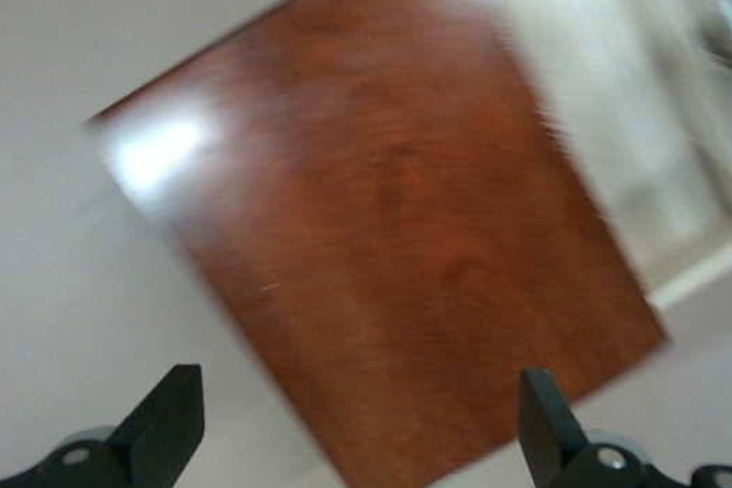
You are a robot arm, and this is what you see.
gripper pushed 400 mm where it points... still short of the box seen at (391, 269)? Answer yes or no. no
